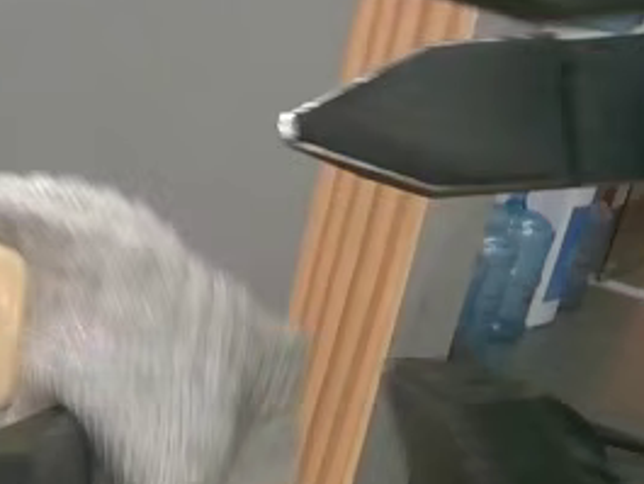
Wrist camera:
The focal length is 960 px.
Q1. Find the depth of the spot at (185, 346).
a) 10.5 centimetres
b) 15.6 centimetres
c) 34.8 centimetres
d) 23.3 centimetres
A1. a

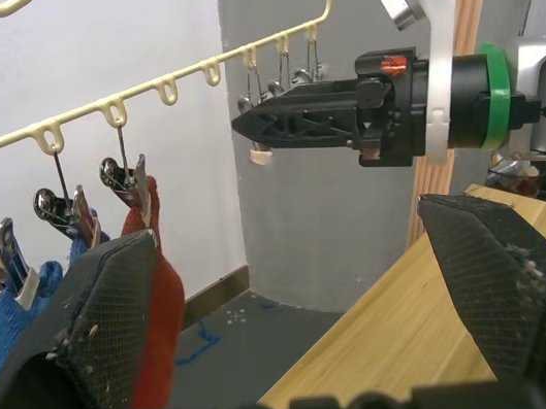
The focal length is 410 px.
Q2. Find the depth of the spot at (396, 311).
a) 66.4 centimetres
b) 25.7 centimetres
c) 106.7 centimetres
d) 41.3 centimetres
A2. d

